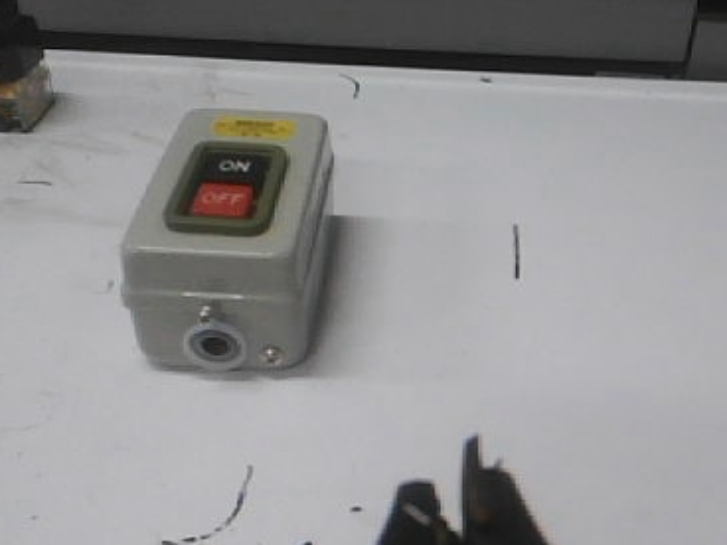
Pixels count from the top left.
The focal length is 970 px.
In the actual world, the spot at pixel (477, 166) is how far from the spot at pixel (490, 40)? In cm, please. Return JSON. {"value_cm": 10.5}
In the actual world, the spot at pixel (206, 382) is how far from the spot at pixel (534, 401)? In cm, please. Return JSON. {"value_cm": 11.1}
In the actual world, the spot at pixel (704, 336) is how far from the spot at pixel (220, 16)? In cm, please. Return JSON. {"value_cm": 30.8}
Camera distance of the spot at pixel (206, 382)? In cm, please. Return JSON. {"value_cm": 33.3}
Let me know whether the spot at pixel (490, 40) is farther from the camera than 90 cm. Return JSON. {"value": false}
